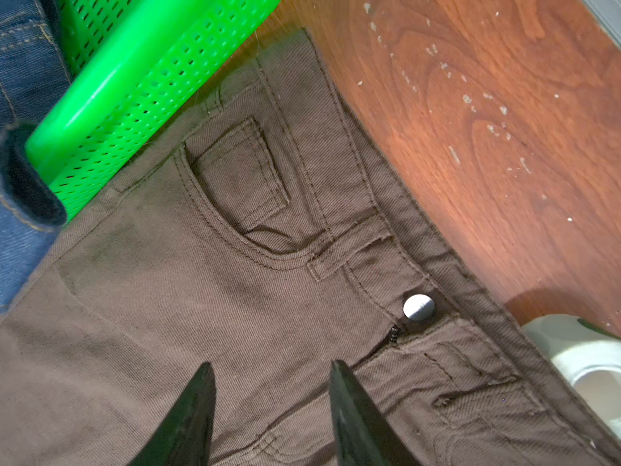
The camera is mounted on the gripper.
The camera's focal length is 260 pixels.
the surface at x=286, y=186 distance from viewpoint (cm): 17.3
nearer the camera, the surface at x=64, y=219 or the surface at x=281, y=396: surface at x=64, y=219
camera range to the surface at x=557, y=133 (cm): 15.7
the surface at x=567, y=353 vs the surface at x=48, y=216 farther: surface at x=567, y=353
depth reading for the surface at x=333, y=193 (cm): 17.1
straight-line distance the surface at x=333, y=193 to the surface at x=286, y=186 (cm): 3.1
